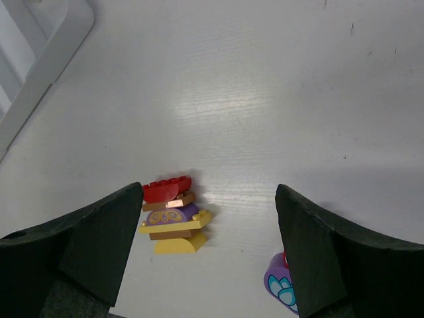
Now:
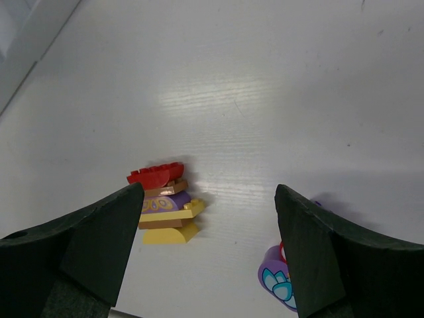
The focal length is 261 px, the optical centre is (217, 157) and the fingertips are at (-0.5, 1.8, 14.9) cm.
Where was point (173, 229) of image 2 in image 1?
[183, 239]
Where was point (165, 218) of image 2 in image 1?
[175, 229]
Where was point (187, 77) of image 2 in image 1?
[192, 96]
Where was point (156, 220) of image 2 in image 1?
[166, 231]
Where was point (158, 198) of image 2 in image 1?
[167, 210]
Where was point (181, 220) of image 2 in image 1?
[190, 230]
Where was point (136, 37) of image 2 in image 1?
[143, 60]
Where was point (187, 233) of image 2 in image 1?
[195, 243]
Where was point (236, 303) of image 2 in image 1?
[244, 308]
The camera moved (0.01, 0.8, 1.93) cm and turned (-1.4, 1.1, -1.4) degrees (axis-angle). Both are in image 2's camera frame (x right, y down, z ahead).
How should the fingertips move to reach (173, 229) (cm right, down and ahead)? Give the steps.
Same point in image 1: (183, 239)
Lens distortion: small
With the camera's turn undone = (183, 239) rotated by (1.4, -1.1, 1.4) degrees = (176, 231)
Shift in x = 176 − 173 = 3 px, too small to triangulate
Depth ≈ 29.4 cm
Right of the camera = (x − centre x) × depth / focal length = (173 − 217) × 29.4 / 261 = -5.0 cm
Down from the camera = (y − centre y) × depth / focal length = (229 − 157) × 29.4 / 261 = 8.1 cm
Offset = (right, down, depth) − fingertips = (-5.0, 8.1, 29.4) − (-0.5, 1.8, 14.9) = (-4.5, 6.3, 14.5) cm
If I closed now, would that point be between the fingertips? no
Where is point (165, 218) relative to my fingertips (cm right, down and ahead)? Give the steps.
Same point in image 1: (175, 229)
Lens distortion: small
With the camera's turn undone = (175, 229) rotated by (1.4, -1.1, 1.4) degrees = (168, 221)
Shift in x = 168 − 165 = 3 px, too small to triangulate
Depth ≈ 29.5 cm
Right of the camera = (x − centre x) × depth / focal length = (165 − 217) × 29.5 / 261 = -5.9 cm
Down from the camera = (y − centre y) × depth / focal length = (218 − 157) × 29.5 / 261 = 6.9 cm
Offset = (right, down, depth) − fingertips = (-5.9, 6.9, 29.5) − (-0.5, 1.8, 14.9) = (-5.4, 5.1, 14.6) cm
If I closed now, would that point be between the fingertips? no
